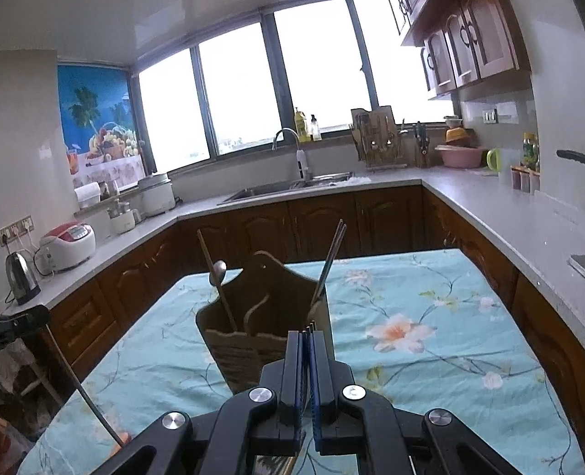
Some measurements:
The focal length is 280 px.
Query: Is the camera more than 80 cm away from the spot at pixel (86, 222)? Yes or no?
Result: yes
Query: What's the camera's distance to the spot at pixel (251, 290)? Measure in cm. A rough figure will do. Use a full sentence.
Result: Seen from the camera, the spot at pixel (251, 290) lies at a depth of 35 cm.
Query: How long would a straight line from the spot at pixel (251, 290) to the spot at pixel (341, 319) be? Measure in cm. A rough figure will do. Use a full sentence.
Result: The segment joining the spot at pixel (251, 290) and the spot at pixel (341, 319) has a length of 20 cm.
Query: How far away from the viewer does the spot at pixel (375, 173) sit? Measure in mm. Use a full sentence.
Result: Looking through the camera, the spot at pixel (375, 173) is about 1641 mm away.
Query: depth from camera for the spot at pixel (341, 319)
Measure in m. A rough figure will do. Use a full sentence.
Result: The camera sees the spot at pixel (341, 319) at a depth of 0.47 m.
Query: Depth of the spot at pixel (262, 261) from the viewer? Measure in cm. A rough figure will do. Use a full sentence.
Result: In camera coordinates, the spot at pixel (262, 261) has a depth of 33 cm.
